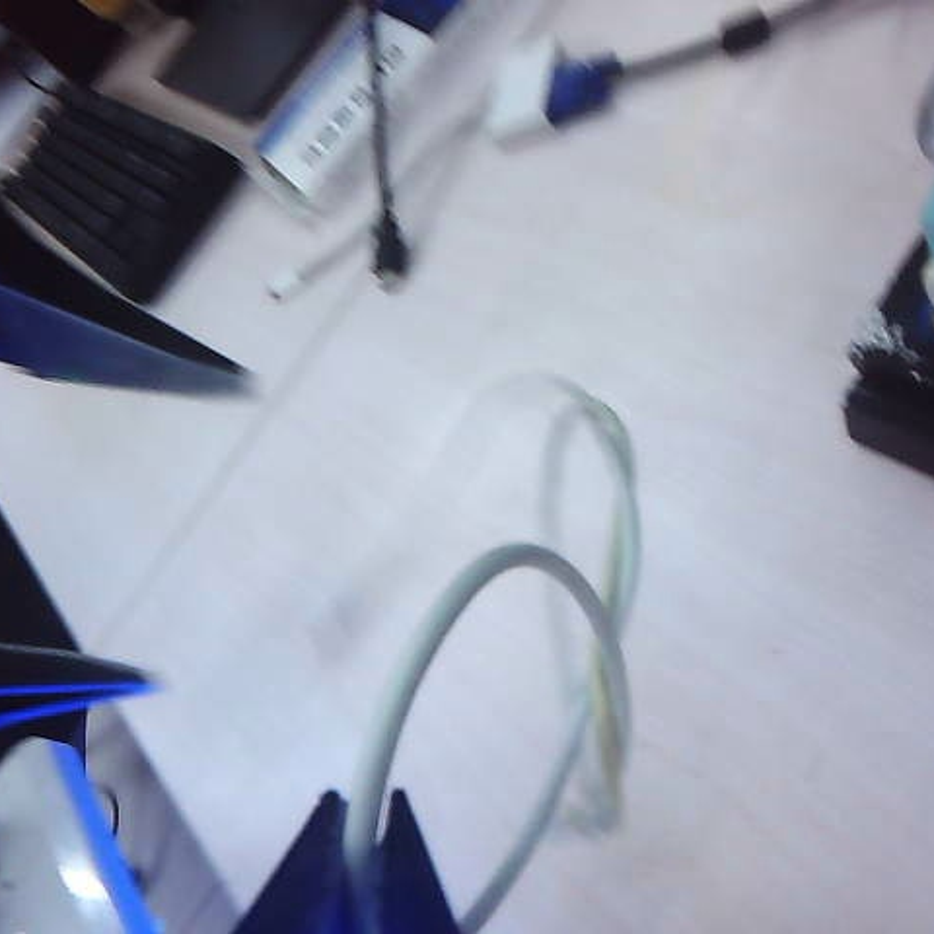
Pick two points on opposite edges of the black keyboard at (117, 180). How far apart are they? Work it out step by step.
Real span ≈ 13.5 cm
Edge pixels: (69, 248), (161, 120)
Span in pixels = sqrt((161 - 69)^2 + (248 - 120)^2) = 158 px
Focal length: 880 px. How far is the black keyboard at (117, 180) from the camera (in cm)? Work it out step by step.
Depth = focal length * real span / span in pixels = 880 * 13.5 / 158 = 75.2 cm
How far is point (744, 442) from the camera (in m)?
0.366
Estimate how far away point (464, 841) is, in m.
0.363
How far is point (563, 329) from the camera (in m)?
0.447
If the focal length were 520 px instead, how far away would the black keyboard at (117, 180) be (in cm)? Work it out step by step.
Depth = focal length * real span / span in pixels = 520 * 13.5 / 158 = 44.4 cm
